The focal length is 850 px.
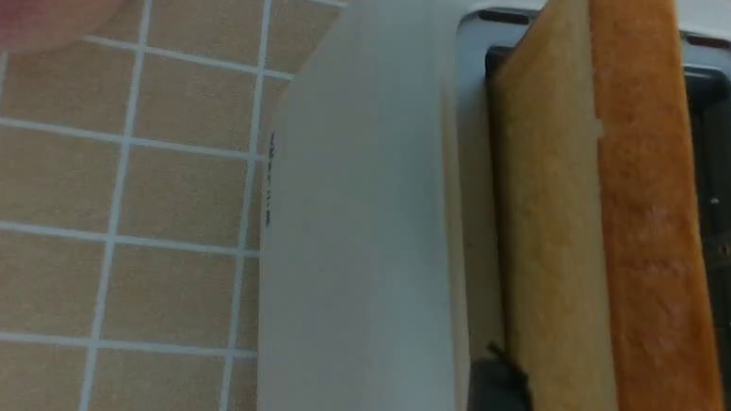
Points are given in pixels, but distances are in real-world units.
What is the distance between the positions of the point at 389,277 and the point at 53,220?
17.1 centimetres

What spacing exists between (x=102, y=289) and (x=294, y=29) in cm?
13.5

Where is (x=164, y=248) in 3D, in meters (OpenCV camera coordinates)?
(-0.075, 0.016, 0.318)

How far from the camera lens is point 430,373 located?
0.18 m

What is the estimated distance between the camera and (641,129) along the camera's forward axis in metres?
0.14

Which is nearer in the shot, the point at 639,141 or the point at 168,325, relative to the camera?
the point at 639,141

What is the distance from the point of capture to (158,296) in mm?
312

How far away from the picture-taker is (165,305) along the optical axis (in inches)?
12.29

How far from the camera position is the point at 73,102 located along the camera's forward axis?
322 mm

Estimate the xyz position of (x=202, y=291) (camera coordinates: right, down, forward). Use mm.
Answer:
(-61, 32, 318)

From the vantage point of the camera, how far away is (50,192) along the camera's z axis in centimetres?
31.1

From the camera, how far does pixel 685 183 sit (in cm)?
14.0

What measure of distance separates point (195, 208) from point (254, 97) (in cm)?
5.4

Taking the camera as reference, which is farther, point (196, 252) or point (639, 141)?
point (196, 252)

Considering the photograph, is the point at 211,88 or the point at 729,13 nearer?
the point at 729,13

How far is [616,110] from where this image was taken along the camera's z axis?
142 mm

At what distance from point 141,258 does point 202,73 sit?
0.08 metres
